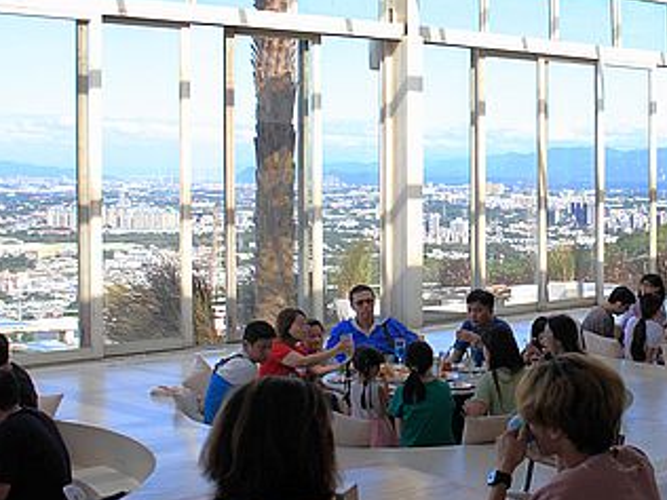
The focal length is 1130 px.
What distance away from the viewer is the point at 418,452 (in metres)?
6.11

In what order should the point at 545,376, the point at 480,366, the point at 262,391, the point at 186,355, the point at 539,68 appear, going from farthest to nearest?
the point at 539,68
the point at 186,355
the point at 480,366
the point at 545,376
the point at 262,391

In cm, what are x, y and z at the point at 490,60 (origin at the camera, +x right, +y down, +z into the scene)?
(187, -227, 1337)

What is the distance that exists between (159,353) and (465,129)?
14.3 feet

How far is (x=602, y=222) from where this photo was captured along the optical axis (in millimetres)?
14533

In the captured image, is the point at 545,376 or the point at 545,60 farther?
the point at 545,60

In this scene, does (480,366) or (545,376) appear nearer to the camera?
(545,376)

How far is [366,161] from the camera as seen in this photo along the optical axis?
12591 millimetres

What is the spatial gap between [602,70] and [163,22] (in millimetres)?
5881

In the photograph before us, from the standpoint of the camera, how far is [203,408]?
7816 mm

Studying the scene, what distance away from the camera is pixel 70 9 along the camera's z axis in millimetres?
10918

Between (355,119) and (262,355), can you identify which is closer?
(262,355)

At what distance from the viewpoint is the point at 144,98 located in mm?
11532

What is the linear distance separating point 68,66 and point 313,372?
490 centimetres

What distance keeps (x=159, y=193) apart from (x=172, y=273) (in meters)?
0.81

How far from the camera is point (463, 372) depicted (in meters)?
7.40

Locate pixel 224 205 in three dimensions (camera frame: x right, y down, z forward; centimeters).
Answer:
(-107, -45, 1191)

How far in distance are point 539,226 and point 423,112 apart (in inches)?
100

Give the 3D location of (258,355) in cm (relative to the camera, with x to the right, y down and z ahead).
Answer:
(-45, 66, 725)

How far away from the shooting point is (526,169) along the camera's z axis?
13.9 meters

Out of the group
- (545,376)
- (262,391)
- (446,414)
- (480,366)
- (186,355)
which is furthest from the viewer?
(186,355)

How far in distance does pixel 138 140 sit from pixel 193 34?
1.20m

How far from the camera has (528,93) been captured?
1383 cm
